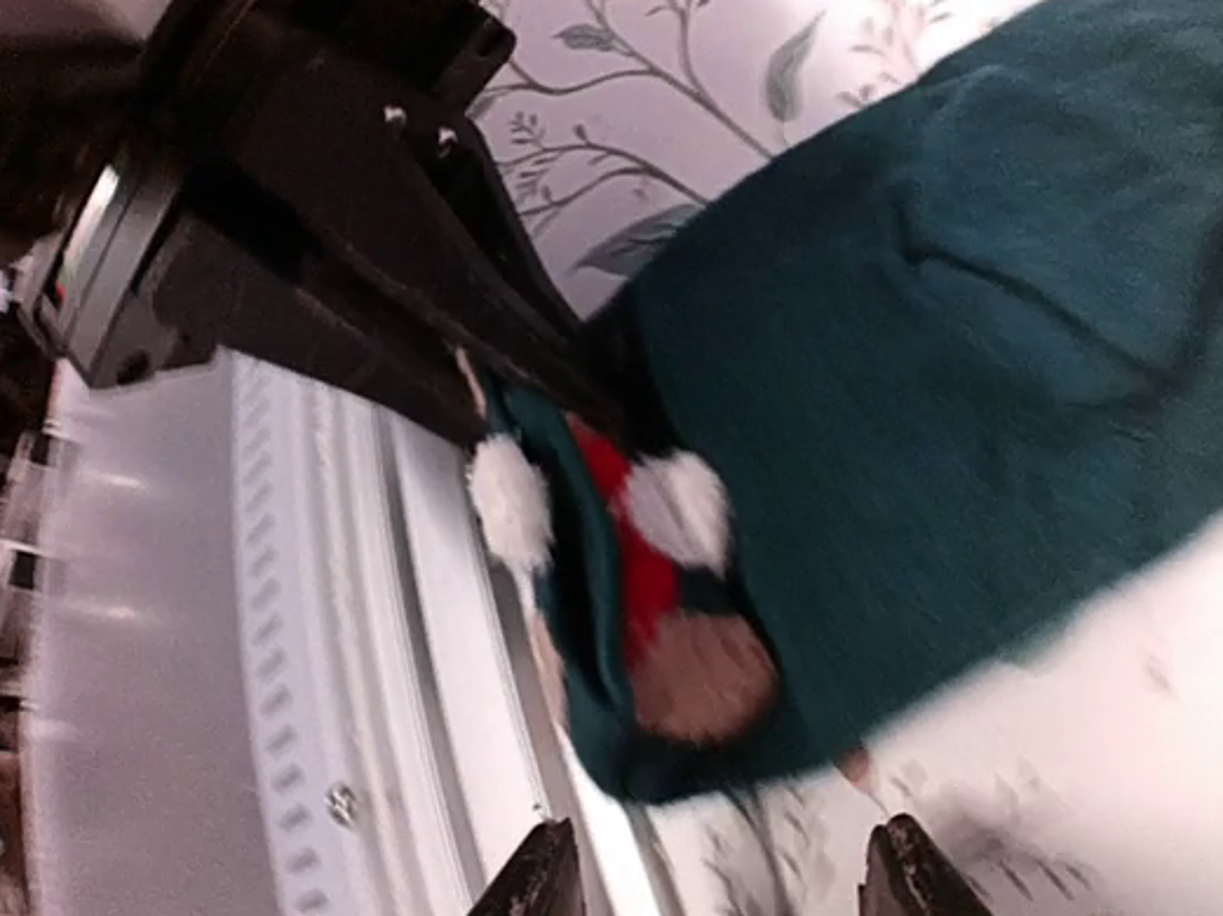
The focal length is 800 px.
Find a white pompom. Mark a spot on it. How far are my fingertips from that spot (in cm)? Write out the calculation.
Where the fingertips would meet: pixel (723, 852), depth ≈ 9.3 cm
White pompom: pixel (674, 494), depth ≈ 11.5 cm
Forward = object depth − fingertip depth = 11.5 − 9.3 = 2.2 cm
Right of the fingertips ≈ -0.7 cm
Down from the fingertips ≈ -4.5 cm
Straight-line distance = √(forward² + right² + down²) = √(2.2² + (-0.7)² + (-4.5)²) = 5.1 cm
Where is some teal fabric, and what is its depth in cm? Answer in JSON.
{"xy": [1045, 308], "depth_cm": 9.8}
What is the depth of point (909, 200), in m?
0.114
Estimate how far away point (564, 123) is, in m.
0.185
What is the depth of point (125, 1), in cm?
8.3
